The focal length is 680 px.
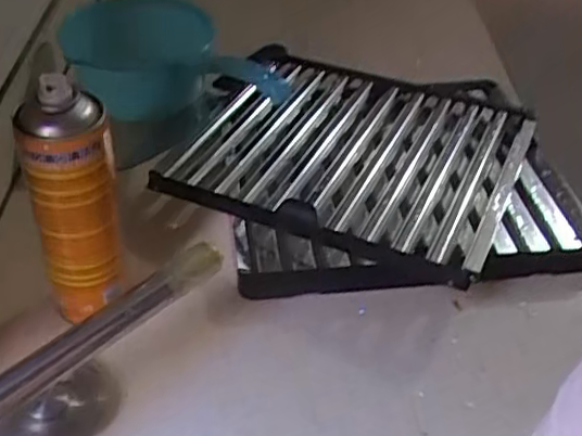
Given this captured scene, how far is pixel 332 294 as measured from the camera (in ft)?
2.037

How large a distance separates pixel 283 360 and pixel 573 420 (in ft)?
1.097

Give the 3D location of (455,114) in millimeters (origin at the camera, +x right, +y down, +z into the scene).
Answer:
(190, -120, 796)

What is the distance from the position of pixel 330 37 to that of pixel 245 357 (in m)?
0.752

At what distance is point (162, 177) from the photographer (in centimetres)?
67.4

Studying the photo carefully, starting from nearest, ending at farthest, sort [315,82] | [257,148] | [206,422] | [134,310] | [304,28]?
[134,310] → [206,422] → [257,148] → [315,82] → [304,28]

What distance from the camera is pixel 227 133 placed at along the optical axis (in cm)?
74.5

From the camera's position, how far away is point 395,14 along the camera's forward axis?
1.336 m

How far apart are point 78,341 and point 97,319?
1.9 cm

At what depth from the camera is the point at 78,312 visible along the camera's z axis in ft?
1.880

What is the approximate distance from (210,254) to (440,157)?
1.042 ft

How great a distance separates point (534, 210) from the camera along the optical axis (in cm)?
71.3

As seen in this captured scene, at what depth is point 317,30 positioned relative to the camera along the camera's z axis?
1.144 m

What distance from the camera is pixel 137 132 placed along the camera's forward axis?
0.782 m

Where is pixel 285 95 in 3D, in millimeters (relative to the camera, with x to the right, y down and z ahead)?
(-7, -141, 792)

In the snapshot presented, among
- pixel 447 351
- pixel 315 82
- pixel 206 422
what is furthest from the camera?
pixel 315 82

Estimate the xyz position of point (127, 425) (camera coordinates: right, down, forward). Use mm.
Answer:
(-125, 159, 519)

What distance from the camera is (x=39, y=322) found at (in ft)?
1.964

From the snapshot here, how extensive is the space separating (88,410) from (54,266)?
4.59 inches

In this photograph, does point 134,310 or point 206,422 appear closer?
point 134,310

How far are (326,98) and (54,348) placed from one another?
1.570 feet

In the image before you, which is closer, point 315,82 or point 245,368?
point 245,368

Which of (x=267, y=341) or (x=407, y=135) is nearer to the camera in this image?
(x=267, y=341)
